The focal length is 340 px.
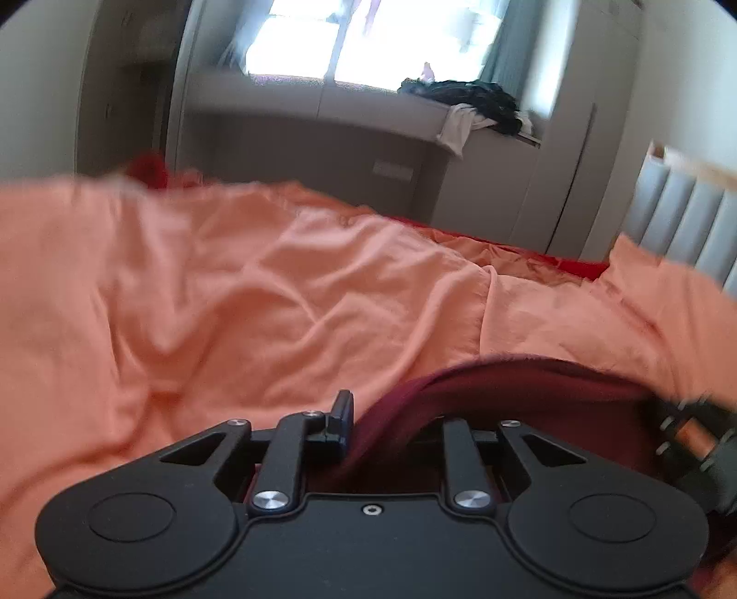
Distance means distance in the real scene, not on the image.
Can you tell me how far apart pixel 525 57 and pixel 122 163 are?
8.304 ft

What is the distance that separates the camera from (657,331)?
19.29 inches

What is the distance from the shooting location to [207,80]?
1.20m

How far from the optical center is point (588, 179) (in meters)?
1.57

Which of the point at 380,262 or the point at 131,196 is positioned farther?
the point at 131,196

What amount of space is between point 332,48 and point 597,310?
214.3cm

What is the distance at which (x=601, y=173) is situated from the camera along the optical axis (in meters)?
1.55

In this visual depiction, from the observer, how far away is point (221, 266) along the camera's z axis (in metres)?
0.42

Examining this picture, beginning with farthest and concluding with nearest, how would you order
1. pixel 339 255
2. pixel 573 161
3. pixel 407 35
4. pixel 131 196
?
pixel 407 35, pixel 573 161, pixel 131 196, pixel 339 255

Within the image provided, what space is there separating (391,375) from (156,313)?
0.27m

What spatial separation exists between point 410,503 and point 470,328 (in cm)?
40.4

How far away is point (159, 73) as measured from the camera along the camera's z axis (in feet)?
4.50

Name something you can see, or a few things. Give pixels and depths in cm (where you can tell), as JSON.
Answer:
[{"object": "grey padded headboard", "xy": [682, 217]}, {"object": "dark red knitted garment", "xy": [498, 392]}, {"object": "rumpled orange duvet", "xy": [277, 286], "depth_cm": 39.2}]

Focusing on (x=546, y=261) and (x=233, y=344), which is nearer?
(x=233, y=344)

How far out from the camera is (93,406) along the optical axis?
0.19 meters

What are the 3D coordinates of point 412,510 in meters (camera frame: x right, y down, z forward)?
(0.007, 0.037, 0.060)

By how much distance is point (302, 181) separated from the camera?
198.0cm

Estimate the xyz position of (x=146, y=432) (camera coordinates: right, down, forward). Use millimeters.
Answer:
(-183, 91, 219)
